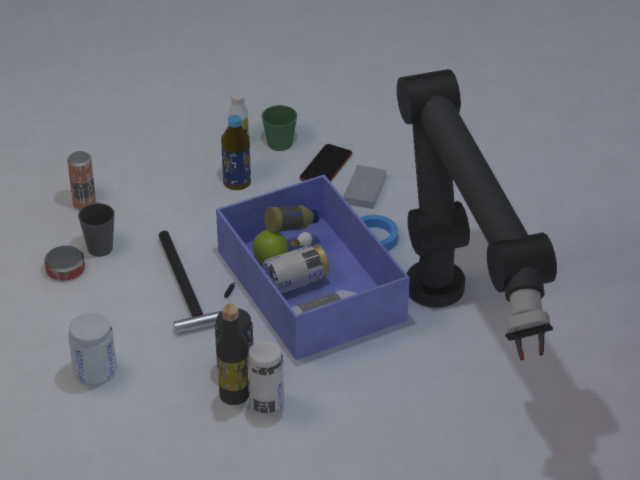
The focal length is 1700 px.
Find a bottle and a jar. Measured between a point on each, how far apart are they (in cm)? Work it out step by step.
Bottle: pixel (236, 155), depth ≈ 381.1 cm
Jar: pixel (92, 348), depth ≈ 333.6 cm
Offset in the image plane ≈ 47.8 cm
Depth offset = 381.1 - 333.6 = 47.5 cm
Distance = sqrt(offset in the image plane^2 + depth offset^2) = sqrt(47.8^2 + 47.5^2) = 67.4 cm
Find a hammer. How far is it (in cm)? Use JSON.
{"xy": [186, 291], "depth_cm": 358.0}
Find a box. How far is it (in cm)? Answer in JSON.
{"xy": [365, 186], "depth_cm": 385.3}
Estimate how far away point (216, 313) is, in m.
3.525
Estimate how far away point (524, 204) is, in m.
3.836
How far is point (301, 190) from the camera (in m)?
3.714
